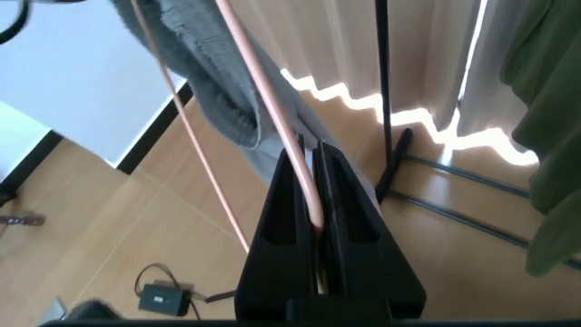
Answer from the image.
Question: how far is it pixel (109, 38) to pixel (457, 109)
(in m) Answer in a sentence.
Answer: That's roughly 1.47m.

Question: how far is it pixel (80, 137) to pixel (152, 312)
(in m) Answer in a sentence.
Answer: That's roughly 0.84m.

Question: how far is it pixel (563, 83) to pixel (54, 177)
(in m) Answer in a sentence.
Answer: That's roughly 2.45m.

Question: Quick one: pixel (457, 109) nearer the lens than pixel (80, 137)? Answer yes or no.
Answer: Yes

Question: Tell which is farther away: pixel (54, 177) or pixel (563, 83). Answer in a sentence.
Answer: Pixel (54, 177) is deeper.

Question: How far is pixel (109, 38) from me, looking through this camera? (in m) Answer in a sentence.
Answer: It's 1.32m away.

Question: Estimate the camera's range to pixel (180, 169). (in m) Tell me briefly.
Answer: Depth: 1.49m.

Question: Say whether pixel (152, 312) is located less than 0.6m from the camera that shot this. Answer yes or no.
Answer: No

